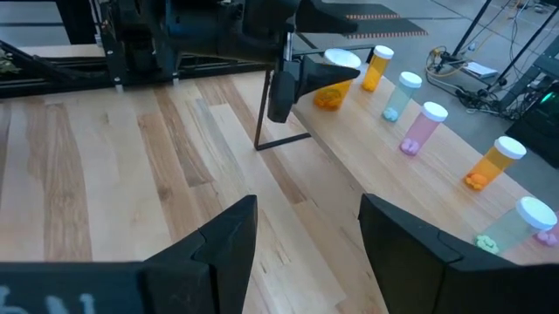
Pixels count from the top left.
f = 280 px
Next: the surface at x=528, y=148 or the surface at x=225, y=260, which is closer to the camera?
the surface at x=225, y=260
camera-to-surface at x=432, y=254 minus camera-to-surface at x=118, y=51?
about -20.4 in
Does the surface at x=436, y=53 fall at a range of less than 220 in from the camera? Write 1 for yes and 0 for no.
1
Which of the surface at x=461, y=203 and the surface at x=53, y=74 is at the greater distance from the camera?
the surface at x=53, y=74
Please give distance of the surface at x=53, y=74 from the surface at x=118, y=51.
about 5.1 in
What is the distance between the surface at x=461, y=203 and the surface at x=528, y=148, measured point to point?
about 102.5 in
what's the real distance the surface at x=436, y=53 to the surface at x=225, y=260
about 141.5 in
